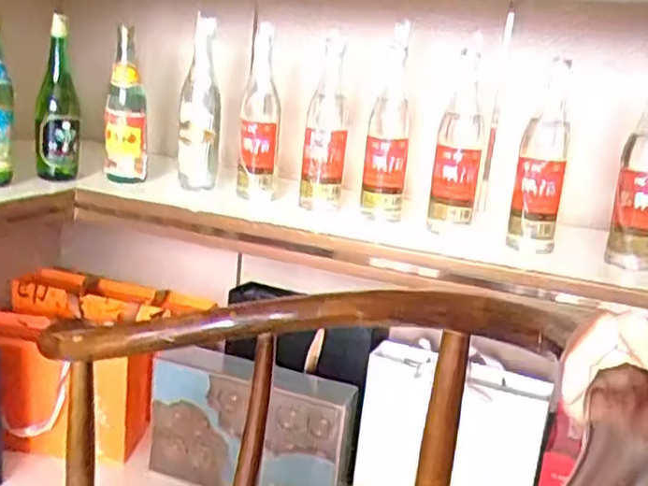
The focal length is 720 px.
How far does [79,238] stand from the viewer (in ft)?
5.034

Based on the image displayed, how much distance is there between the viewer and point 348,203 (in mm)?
1121

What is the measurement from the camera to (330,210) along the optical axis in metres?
1.131

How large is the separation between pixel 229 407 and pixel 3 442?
408 mm

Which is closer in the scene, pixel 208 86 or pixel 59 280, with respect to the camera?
pixel 208 86

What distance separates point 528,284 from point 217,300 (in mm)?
818

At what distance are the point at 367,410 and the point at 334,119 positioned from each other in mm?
488

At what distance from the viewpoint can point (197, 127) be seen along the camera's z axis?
3.843 ft

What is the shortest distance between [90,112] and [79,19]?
0.775ft

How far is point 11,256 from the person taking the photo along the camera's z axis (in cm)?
157.9

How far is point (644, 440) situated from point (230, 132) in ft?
3.052

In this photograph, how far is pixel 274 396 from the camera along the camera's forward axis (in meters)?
1.201

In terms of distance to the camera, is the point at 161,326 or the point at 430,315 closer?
the point at 430,315

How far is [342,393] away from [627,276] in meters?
0.529

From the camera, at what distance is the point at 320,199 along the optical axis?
1.119 meters

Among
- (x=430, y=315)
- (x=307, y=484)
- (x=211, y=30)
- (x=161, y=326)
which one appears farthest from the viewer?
(x=307, y=484)

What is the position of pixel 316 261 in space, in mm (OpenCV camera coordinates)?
(-11, 27, 1047)

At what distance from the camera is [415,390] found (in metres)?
1.182

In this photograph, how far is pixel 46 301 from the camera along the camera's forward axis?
1.492 metres

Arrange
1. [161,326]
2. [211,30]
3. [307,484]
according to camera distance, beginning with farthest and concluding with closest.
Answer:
[307,484], [211,30], [161,326]

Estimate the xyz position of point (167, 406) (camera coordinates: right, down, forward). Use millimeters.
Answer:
(-287, 300, 1323)

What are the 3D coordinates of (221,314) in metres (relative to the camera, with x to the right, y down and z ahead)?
(-0.103, 0.072, 0.720)

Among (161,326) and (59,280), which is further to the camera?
(59,280)
